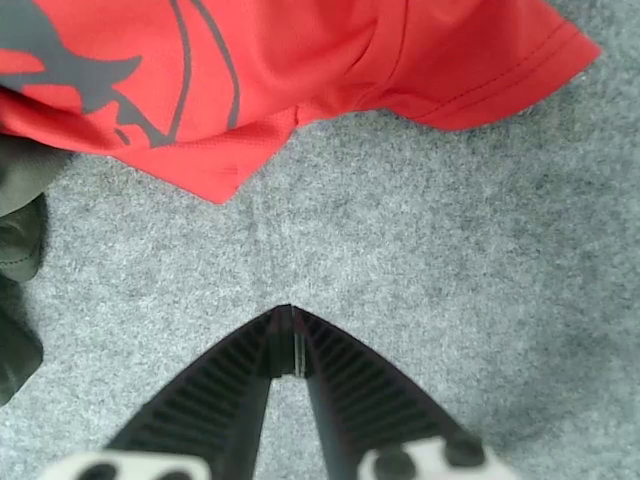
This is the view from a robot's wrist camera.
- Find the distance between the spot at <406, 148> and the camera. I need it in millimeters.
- Roughly 204 millimeters from the viewpoint.
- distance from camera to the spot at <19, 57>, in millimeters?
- Somewhere near 139 millimeters.
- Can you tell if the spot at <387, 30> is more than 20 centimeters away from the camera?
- no
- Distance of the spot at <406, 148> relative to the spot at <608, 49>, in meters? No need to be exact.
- Roughly 0.09 meters.
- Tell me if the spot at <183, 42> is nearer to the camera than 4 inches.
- no
